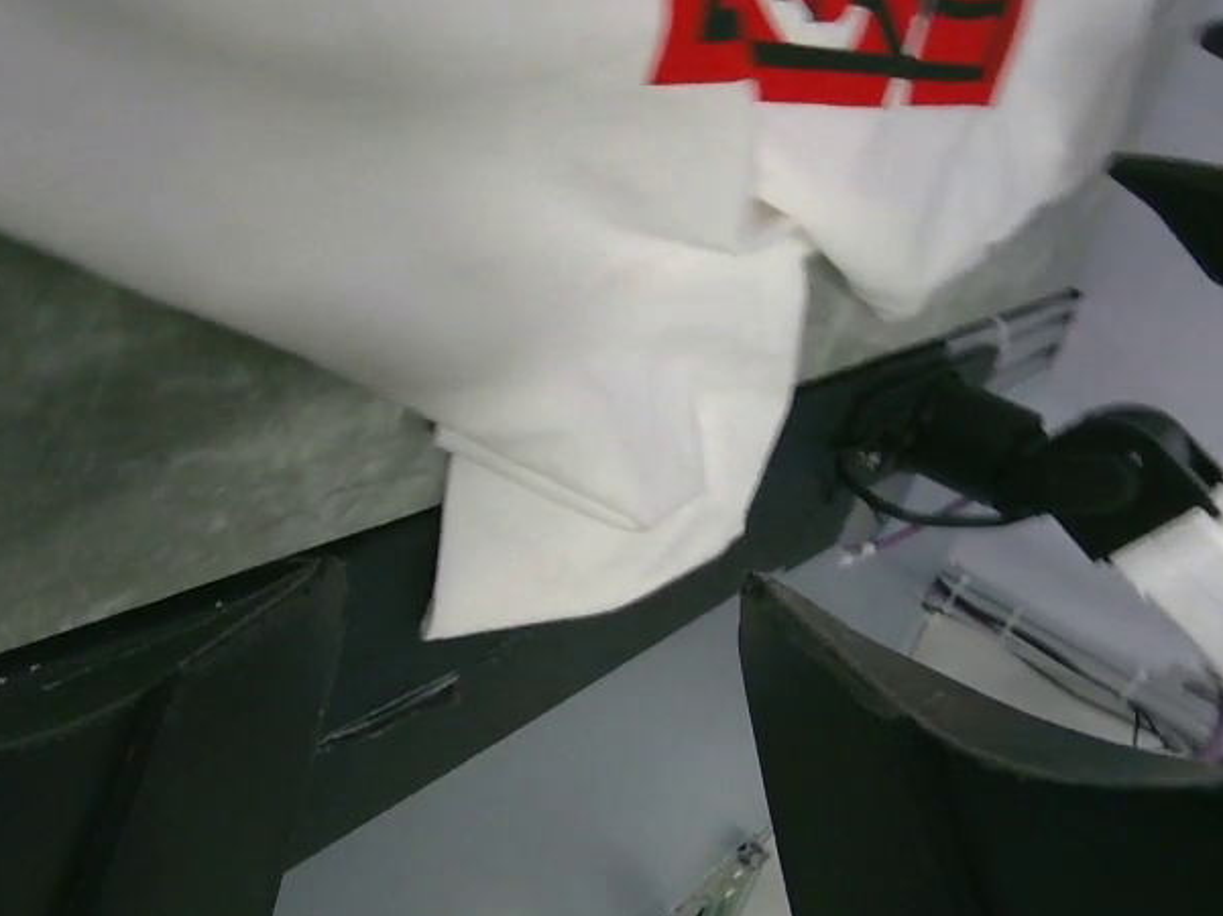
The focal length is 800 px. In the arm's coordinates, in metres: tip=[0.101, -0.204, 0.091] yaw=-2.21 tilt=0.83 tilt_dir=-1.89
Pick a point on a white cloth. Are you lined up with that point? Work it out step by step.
White cloth: pixel (517, 210)
Where the gripper would land, going straight down: (310, 421)
Offset right in the image ≈ 0.067 m
Offset up in the image ≈ 0.037 m
Image right, in the arm's axes = (cos(yaw), sin(yaw)) = (cos(-2.21), sin(-2.21)) = (-0.597, -0.803)
Image up, in the arm's axes = (-sin(yaw), cos(yaw)) = (0.803, -0.597)
Move = offset right * image right + offset up * image up = 0.067 * (-0.597, -0.803) + 0.037 * (0.803, -0.597) = (-0.010, -0.076) m
New position = tip + move = (0.101, -0.204) + (-0.010, -0.076) = (0.091, -0.280) m
Distance to move = sqrt((-0.010)^2 + (-0.076)^2) = 0.077 m
Lined up (within 0.02 m)? 0.077 >= 0.02, so no
